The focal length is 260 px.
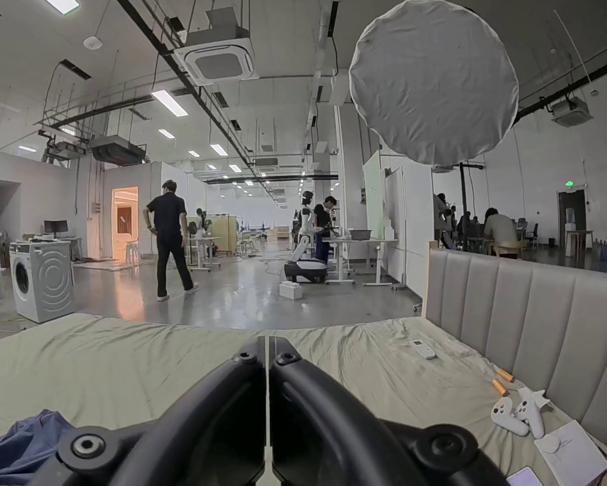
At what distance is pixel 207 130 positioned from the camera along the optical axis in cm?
728.2

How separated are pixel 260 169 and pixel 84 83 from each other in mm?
6066

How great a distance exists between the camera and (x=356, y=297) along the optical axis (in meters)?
3.350

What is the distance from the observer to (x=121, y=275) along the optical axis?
4479 mm

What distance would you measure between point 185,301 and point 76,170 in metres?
6.429

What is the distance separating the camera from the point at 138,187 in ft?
21.222

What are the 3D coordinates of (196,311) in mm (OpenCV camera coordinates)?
(-1239, 825, 2787)

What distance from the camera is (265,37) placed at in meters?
4.481

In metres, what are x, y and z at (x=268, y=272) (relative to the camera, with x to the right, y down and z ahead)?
(-0.716, 0.614, 5.352)

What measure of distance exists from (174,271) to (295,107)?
5.977 metres

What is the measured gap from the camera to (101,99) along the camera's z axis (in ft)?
16.371

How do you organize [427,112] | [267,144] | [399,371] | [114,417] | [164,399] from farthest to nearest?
[267,144] → [427,112] → [399,371] → [164,399] → [114,417]

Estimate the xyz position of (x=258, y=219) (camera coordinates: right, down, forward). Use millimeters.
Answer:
(-1353, -713, 7680)

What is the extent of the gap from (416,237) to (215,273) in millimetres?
3914

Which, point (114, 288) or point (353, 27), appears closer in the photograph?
point (114, 288)

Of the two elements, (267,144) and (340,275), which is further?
(267,144)

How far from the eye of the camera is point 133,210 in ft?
21.549

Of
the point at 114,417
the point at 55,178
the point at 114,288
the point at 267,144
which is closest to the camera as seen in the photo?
the point at 114,417

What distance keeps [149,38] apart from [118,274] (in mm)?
4614

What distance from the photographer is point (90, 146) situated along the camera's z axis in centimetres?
492.8

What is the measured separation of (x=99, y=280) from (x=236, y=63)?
4.581 m

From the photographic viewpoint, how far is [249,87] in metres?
6.456

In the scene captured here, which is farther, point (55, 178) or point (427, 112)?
point (55, 178)
